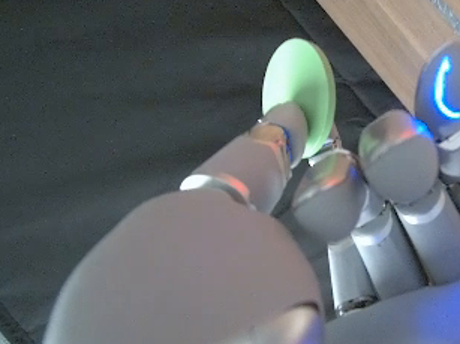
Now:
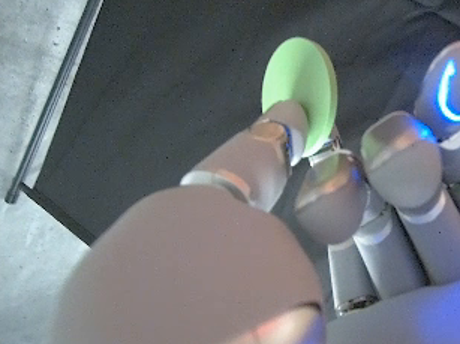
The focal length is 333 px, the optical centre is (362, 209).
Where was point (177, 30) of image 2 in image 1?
out of view
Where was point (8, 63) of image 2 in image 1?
out of view
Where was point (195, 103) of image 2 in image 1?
[97, 71]
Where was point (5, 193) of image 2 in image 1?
out of view
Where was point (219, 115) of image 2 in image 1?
[120, 93]
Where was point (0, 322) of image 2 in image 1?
out of view
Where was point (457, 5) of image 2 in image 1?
[371, 90]
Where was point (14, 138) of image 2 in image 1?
out of view
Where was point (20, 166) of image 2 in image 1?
out of view
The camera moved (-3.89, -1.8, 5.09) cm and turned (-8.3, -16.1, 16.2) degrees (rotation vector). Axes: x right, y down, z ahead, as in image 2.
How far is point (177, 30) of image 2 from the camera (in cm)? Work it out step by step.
Same point in image 1: out of view, so can't triangulate
Estimated depth ≈ 70.2 cm
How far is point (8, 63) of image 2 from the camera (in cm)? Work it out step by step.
Same point in image 1: out of view, so can't triangulate
Estimated depth ≈ 74.1 cm
